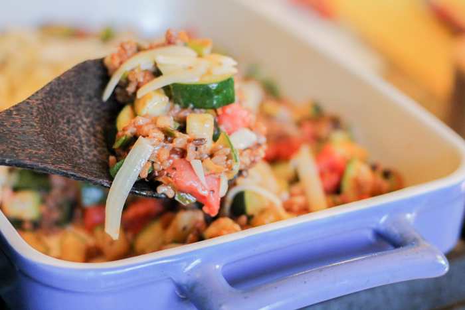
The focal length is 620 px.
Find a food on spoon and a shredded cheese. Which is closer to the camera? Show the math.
Food on spoon: pixel (181, 120), depth ≈ 27.8 cm
Shredded cheese: pixel (125, 184), depth ≈ 25.0 cm
Compare the depths: 25.0 < 27.8
Closer to the camera: shredded cheese
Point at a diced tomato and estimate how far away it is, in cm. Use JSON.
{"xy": [195, 185], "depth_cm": 26.2}
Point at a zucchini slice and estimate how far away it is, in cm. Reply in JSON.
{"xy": [204, 91], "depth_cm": 27.4}
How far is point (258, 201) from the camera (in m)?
0.303
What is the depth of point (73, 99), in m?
0.290
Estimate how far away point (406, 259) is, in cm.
24.5
